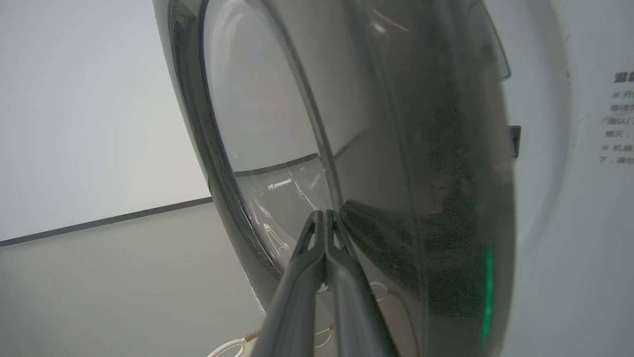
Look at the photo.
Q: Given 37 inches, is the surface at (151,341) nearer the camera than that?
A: Yes.
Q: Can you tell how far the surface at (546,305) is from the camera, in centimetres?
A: Approximately 14.9 centimetres.
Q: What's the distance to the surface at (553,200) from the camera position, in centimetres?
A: Approximately 13.5 centimetres.
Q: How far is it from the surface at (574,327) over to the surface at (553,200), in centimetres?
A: Approximately 8.5 centimetres.
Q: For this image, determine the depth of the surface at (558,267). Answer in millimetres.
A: Approximately 138 millimetres.
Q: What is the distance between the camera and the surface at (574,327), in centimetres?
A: Approximately 14.1 centimetres.
